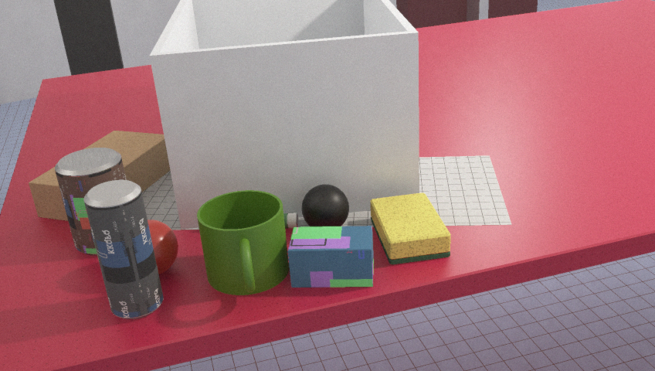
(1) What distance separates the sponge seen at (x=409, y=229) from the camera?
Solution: Around 75.1 centimeters
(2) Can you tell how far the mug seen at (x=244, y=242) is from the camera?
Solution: Around 67.1 centimeters
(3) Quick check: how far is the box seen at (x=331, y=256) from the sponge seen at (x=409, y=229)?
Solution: Around 10.6 centimeters
